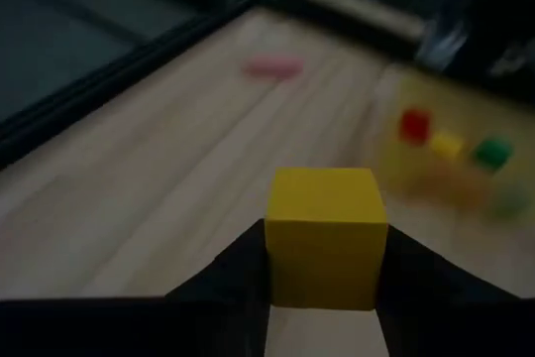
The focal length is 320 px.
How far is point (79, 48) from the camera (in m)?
1.763
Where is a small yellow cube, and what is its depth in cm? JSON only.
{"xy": [326, 236], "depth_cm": 8.1}
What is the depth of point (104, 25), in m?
1.931
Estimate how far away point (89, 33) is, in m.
1.859
